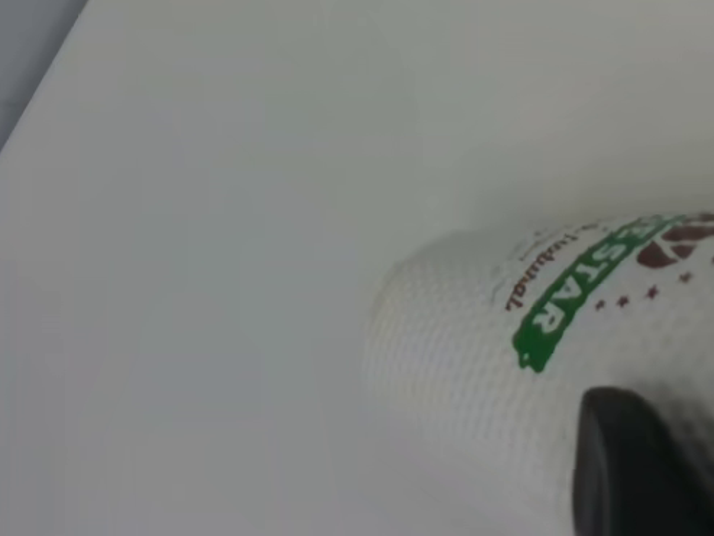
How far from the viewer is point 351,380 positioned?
0.989ft

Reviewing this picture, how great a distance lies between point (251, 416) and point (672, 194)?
0.196m

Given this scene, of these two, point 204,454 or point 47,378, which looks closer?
point 204,454

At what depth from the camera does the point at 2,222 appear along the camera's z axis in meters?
0.552

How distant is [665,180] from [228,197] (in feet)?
0.627

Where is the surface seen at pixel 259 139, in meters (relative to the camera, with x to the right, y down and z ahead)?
(-0.037, -0.049, 0.337)

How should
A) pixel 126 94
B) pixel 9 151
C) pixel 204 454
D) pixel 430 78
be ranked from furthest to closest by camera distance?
pixel 9 151, pixel 126 94, pixel 204 454, pixel 430 78

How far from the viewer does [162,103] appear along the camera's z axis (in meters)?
0.393

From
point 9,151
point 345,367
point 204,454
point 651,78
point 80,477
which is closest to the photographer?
point 651,78

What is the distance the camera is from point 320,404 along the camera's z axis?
1.034 ft

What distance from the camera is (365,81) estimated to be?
29.0cm

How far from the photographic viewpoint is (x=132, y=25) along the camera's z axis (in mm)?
411

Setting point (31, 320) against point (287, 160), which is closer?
point (287, 160)

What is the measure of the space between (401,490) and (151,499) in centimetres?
17.1

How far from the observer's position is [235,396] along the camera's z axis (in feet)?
1.170

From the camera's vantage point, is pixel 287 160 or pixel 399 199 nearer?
pixel 399 199

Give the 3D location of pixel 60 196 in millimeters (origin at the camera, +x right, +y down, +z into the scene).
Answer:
(-160, -39, 482)

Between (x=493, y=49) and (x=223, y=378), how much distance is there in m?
0.182

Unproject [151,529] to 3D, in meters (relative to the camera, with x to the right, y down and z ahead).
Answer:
(-0.094, 0.120, 0.413)

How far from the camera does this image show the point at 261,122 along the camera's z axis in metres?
0.335

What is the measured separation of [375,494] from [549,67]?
0.148m

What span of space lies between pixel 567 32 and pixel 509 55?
0.063ft

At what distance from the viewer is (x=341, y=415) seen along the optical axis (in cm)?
30.6
